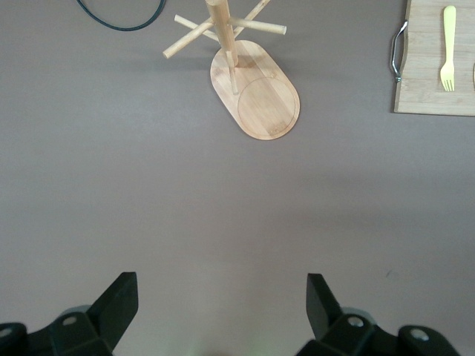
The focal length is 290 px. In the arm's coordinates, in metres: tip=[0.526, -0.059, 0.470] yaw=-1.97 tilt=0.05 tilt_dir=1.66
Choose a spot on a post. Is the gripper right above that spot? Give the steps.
Post: at (221, 16)
Where the gripper would land: (244, 185)
Error right in the image: about -0.016 m
Error up in the image: about 0.241 m
Image right, in the arm's axes = (cos(yaw), sin(yaw)) = (cos(-1.97), sin(-1.97)) = (-0.389, -0.921)
Image up, in the arm's axes = (-sin(yaw), cos(yaw)) = (0.921, -0.389)
Move = error right * image right + error up * image up = -0.016 * (-0.389, -0.921) + 0.241 * (0.921, -0.389) = (0.228, -0.079) m
Target = tip + move = (0.526, -0.059) + (0.228, -0.079) = (0.754, -0.138) m
Distance to move = sqrt(0.228^2 + (-0.079)^2) = 0.241 m
Lined up (within 0.02 m)? 0.241 >= 0.02, so no
